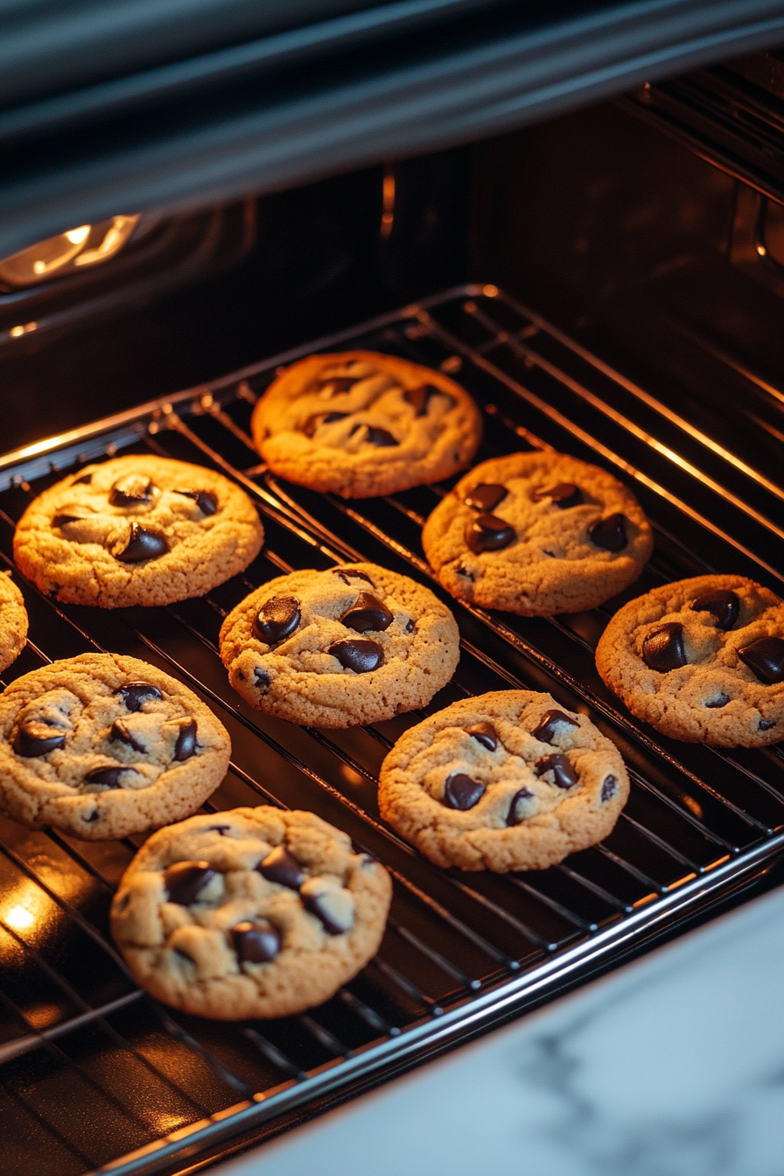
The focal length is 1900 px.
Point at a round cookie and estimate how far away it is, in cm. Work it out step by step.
Position in the image: (248, 913)
Opposite edges: (112, 925), (389, 901)
Size in the image = √((389 - 112)² + (925 - 901)²) = 278 px
Real size ≈ 8.3 cm
Depth = focal length · real size / size in the image = 1900 · 8.3 / 278 = 56.7 cm
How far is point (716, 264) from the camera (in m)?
0.70
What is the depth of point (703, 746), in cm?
65.4
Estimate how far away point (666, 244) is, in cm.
71.7
